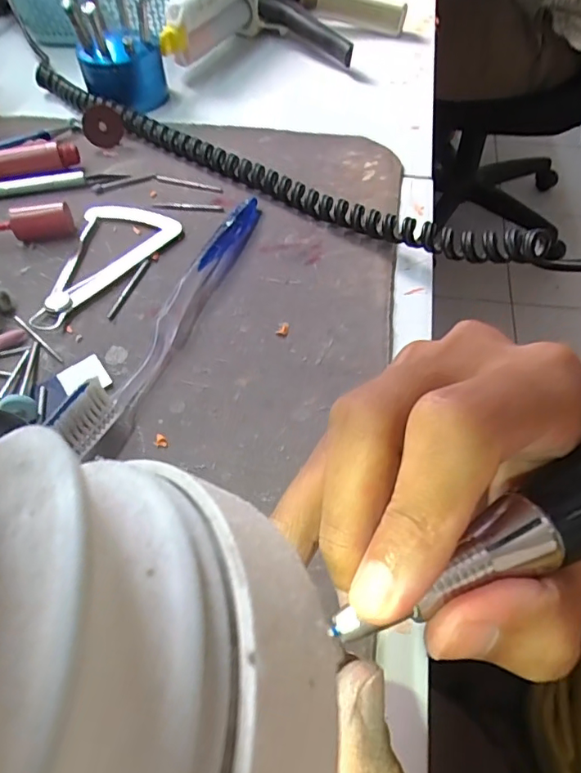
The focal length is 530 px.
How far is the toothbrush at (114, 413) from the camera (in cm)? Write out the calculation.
Opposite edges: (259, 216), (63, 438)
Physical span across the view ~ 14.1 cm
Span in pixels = sqrt((259 - 63)**2 + (438 - 216)**2) = 296 px
Distance = focal length * physical span / span in pixels = 530 * 14.1 / 296 = 25.2 cm
